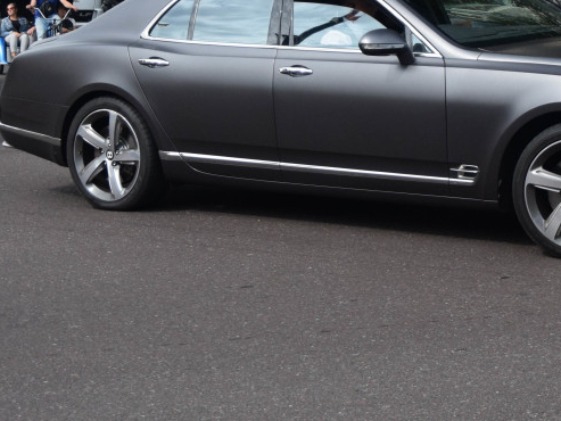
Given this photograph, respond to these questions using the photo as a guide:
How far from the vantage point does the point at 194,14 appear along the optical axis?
28.8 ft

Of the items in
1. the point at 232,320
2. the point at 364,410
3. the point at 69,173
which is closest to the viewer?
the point at 364,410

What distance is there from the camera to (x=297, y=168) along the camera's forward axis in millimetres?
8152

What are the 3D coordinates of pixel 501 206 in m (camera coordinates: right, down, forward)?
(1.17, -0.02, 7.43)

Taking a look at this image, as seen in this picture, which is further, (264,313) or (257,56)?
(257,56)

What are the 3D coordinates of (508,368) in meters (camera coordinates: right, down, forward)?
(0.83, 0.58, 5.18)

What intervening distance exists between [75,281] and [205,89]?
1.93 metres

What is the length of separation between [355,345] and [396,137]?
230 cm

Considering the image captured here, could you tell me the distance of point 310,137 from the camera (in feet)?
26.5

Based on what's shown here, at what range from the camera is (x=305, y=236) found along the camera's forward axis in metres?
8.03

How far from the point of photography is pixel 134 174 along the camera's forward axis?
897cm

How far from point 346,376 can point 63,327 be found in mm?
1450

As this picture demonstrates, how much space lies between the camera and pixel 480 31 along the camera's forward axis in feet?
25.4

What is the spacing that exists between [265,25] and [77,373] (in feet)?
11.7

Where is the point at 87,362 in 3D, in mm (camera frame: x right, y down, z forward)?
(-725, 569, 5482)

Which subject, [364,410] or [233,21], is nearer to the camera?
[364,410]

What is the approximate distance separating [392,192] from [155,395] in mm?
3065

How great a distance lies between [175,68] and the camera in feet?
28.4

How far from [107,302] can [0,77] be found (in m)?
18.2

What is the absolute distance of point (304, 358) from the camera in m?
5.42

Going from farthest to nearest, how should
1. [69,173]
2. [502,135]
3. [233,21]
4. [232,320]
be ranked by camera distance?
[69,173] > [233,21] > [502,135] > [232,320]

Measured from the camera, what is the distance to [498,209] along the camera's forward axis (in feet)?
24.5
